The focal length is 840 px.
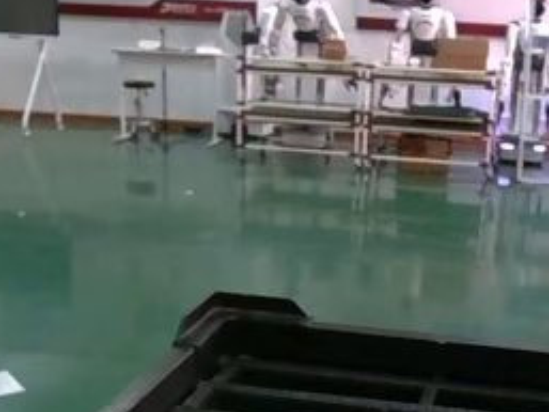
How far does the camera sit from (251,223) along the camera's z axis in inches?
192.16

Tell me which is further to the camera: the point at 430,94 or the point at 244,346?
the point at 430,94

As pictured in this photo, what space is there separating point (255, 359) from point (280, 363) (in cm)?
1.8

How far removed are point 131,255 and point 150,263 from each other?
165 millimetres

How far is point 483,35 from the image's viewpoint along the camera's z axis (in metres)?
6.484

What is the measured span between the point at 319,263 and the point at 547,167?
2995 mm

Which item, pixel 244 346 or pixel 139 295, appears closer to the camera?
pixel 244 346

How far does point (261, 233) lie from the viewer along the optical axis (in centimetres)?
466.5

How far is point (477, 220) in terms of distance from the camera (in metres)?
5.128

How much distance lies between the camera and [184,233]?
4.635m

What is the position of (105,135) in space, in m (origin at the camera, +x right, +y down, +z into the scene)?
(-1.420, -0.580, 7.565)

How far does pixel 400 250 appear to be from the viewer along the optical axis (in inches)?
172.23

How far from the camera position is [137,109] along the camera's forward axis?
284.01 inches

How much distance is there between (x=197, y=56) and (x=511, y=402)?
21.809 feet

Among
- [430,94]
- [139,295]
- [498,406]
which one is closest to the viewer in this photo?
[498,406]

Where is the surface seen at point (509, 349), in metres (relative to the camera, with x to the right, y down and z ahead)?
(0.154, 0.093, 0.530)

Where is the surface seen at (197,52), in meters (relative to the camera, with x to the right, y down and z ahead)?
(-0.586, -1.201, 6.992)

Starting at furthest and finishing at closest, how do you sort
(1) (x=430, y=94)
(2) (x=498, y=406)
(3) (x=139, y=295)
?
1. (1) (x=430, y=94)
2. (3) (x=139, y=295)
3. (2) (x=498, y=406)

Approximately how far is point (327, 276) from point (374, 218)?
1.307 meters

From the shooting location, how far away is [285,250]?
4.327 meters

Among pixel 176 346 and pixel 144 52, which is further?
pixel 144 52

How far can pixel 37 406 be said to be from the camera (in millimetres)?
2503

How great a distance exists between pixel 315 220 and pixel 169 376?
14.796 ft
